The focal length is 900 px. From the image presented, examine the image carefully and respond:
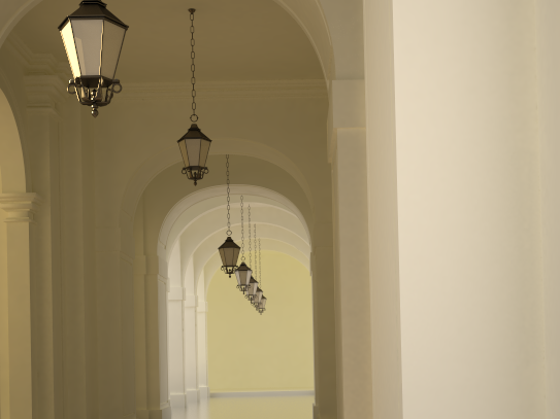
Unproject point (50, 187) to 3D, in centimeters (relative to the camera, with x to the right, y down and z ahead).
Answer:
(-374, -33, 1502)

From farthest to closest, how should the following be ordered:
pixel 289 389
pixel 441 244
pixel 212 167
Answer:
pixel 289 389
pixel 212 167
pixel 441 244

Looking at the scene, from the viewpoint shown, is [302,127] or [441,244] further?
[302,127]

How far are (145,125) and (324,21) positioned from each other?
8.92m

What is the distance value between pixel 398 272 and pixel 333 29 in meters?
5.17

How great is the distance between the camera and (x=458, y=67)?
3589 millimetres

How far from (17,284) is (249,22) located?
5.45 metres

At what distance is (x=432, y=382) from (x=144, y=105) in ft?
46.7

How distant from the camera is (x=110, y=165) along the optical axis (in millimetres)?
16890

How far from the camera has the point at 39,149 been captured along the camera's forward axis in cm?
1513

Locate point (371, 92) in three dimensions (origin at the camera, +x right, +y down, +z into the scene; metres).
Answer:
(0.46, -0.57, 4.61)

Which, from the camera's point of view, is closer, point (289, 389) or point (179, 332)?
point (179, 332)

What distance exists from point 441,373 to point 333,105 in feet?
16.5

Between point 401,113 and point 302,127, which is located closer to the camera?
point 401,113

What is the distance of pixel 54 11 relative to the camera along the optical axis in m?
13.6

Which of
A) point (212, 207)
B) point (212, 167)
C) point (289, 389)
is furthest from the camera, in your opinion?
point (289, 389)

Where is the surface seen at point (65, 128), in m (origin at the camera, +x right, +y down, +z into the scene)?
(-3.68, -1.36, 15.98)

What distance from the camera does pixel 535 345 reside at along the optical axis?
3.41m

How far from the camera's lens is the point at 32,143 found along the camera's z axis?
15.1 metres

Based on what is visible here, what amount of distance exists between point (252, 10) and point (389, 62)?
1016 centimetres

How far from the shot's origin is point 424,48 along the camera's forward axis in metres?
3.60

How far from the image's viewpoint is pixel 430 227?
3490 millimetres

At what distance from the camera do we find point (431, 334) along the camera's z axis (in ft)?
11.2
